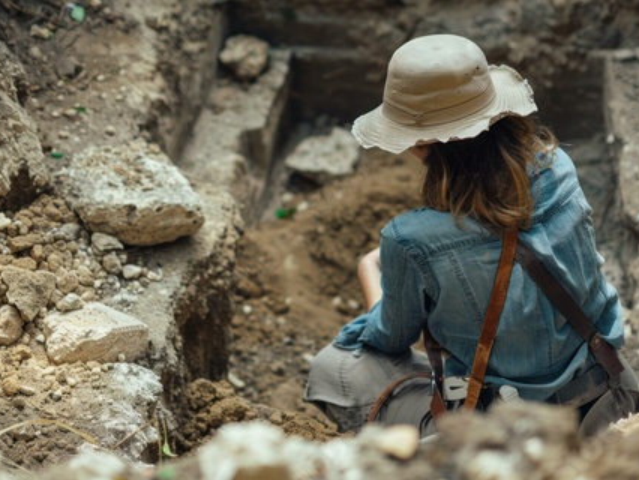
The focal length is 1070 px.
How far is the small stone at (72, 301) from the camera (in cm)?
345.9
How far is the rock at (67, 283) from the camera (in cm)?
357.6
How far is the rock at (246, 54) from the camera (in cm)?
575.6
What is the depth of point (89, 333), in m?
3.346
